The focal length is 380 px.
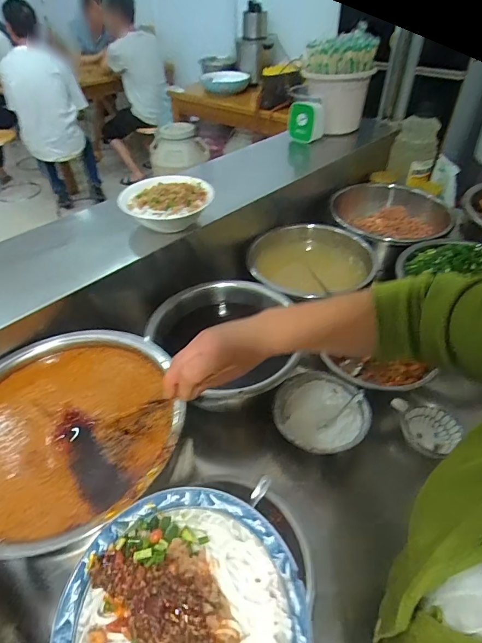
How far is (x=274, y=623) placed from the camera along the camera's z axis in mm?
277

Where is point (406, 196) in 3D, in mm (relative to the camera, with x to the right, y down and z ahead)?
(439, -333, 1010)

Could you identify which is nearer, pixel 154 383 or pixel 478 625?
pixel 478 625

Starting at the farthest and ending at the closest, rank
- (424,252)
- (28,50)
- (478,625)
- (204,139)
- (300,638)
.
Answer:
(204,139) → (28,50) → (424,252) → (300,638) → (478,625)

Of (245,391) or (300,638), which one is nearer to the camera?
(300,638)

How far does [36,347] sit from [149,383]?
0.190 metres

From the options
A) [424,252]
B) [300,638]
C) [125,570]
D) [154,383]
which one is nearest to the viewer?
[300,638]

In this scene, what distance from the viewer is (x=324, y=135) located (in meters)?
1.046

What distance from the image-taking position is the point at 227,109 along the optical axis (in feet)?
6.715

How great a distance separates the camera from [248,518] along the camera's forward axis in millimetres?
301

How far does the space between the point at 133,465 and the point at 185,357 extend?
0.158 m

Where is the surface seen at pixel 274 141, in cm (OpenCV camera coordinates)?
(9.3, -50.9, 107.6)

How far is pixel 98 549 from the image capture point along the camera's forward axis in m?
0.301

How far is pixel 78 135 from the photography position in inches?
95.63

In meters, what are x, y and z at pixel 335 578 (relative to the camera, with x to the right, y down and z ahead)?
(0.115, 0.312, 0.462)

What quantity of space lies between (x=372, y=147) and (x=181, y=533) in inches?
39.43

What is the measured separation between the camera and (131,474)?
17.87 inches

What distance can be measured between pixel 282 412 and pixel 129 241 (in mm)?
418

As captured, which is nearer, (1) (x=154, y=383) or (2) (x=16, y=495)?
(2) (x=16, y=495)

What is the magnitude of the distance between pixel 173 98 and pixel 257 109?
527 millimetres

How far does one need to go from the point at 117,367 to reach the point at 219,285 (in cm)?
26.6

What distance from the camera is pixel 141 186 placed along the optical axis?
2.401ft

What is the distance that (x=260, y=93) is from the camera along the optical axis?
72.54 inches
